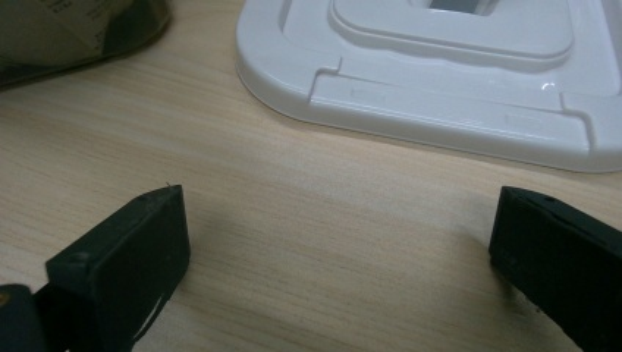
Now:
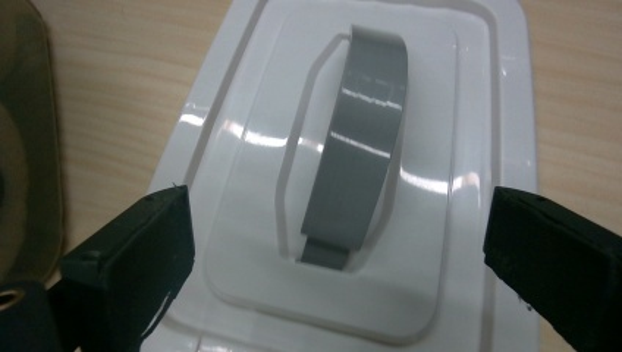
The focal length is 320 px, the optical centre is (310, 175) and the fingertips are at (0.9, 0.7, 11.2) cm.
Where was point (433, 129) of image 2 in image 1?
out of view
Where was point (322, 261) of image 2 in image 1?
[452, 8]
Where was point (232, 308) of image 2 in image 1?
[365, 50]
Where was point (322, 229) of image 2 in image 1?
out of view
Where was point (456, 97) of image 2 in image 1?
out of view
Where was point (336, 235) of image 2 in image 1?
out of view
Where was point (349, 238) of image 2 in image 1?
out of view
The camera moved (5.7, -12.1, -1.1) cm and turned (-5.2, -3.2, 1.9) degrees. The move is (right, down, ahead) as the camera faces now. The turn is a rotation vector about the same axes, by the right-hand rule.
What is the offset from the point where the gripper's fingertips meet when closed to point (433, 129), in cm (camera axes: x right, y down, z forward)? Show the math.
In image 1: out of view, so can't triangulate
Depth ≈ 16.3 cm
Right of the camera = (x − centre x) × depth ÷ focal length = (433 − 310) × 16.3 ÷ 320 = 6.3 cm
Down from the camera = (y − centre y) × depth ÷ focal length = (129 − 175) × 16.3 ÷ 320 = -2.3 cm
Offset = (right, down, depth) − fingertips = (6.3, -2.3, 16.3) − (0.9, 0.7, 11.2) = (5.4, -3.0, 5.1) cm
If I closed now, would that point be between the fingertips? no
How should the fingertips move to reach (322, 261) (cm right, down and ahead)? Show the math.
In image 1: (452, 8)
Lens distortion: small
Corrected for the turn = (452, 8) rotated by (5.2, 3.2, -1.9) degrees = (476, -42)
Disparity in y = -42 − 261 = -303 px
Pixels from centre = -42 − 175 = -217 px
Depth = (focal length × move down − pixels from centre × move ahead) ÷ disparity = (320 × (-12.1) − (-217) × (-1.1)) ÷ (-303) = (-3872 − 238.7) ÷ (-303) = -4110.7 ÷ (-303) = 13.6 cm
Right of the camera = (x − centre x) × depth ÷ focal length = (322 − 310) × 13.6 ÷ 320 = 0.5 cm
Down from the camera = (y − centre y) × depth ÷ focal length = (261 − 175) × 13.6 ÷ 320 = 3.7 cm
Offset = (right, down, depth) − fingertips = (0.5, 3.7, 13.6) − (0.9, 0.7, 11.2) = (-0.4, 3.0, 2.4) cm
If I closed now, would that point be between the fingertips? no
